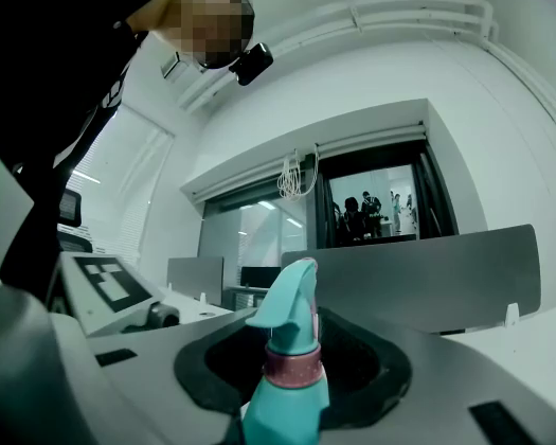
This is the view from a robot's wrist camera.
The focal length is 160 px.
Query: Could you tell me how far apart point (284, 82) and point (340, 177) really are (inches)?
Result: About 41.0 inches, straight-line.
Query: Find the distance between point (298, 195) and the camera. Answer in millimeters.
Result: Estimated at 973 millimeters.
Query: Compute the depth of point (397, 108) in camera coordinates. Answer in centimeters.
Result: The depth is 62.8 centimeters.
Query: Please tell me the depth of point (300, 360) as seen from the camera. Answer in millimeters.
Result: Around 76 millimeters.
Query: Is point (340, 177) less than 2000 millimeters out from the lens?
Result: Yes
